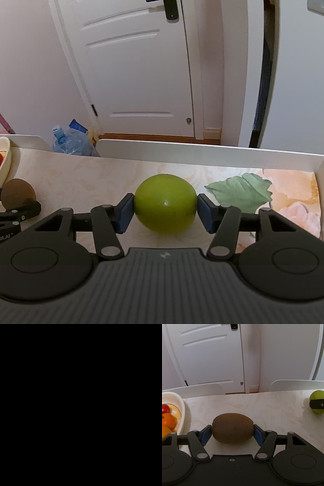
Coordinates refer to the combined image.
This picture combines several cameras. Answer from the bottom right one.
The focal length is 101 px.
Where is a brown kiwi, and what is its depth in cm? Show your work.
Location: (232, 428)
Opposite edges: (211, 428), (254, 428)
Apparent span = 254 - 211 = 43 px
Actual span ~ 5.8 cm
Distance = focal length * actual span / apparent span = 101 * 5.8 / 43 = 13.6 cm
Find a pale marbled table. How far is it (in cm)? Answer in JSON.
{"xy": [261, 404], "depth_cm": 20.5}
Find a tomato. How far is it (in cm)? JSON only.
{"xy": [164, 409], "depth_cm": 18.9}
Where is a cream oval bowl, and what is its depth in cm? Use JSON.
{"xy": [179, 399], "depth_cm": 19.6}
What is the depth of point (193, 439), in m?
0.085
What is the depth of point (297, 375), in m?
0.351
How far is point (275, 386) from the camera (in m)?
0.212
